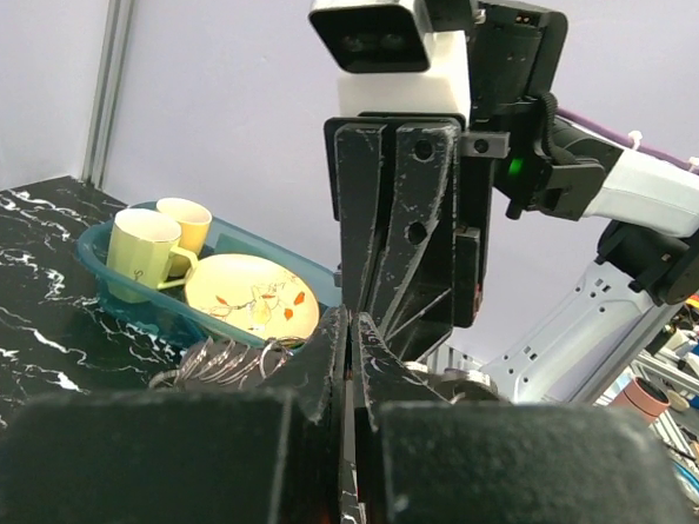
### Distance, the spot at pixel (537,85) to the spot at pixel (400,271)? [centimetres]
15.9

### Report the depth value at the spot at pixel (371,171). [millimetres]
190

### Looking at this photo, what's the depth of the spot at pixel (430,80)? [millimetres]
189

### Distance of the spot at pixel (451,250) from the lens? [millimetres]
203

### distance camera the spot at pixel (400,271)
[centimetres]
18.2

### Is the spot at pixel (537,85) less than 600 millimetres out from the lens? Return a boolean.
True

